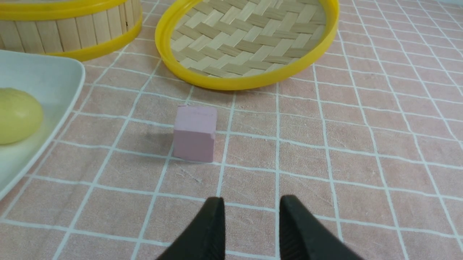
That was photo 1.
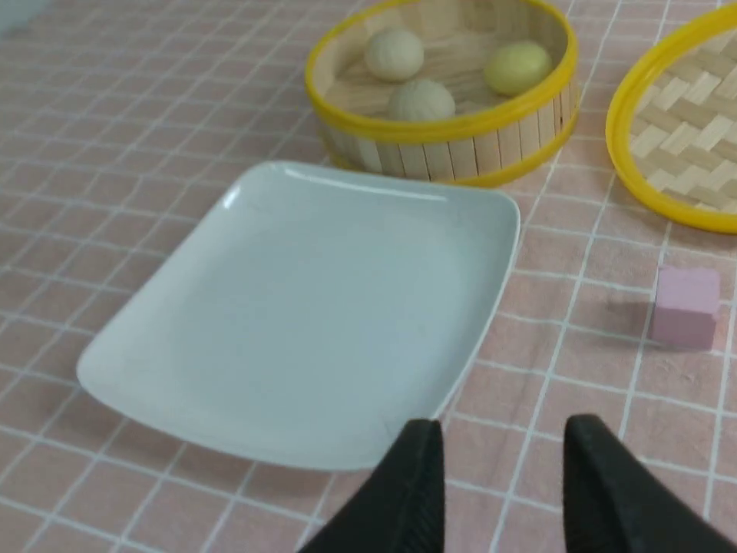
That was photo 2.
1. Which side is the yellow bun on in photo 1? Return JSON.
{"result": "left"}
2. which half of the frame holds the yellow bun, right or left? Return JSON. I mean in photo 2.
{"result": "right"}
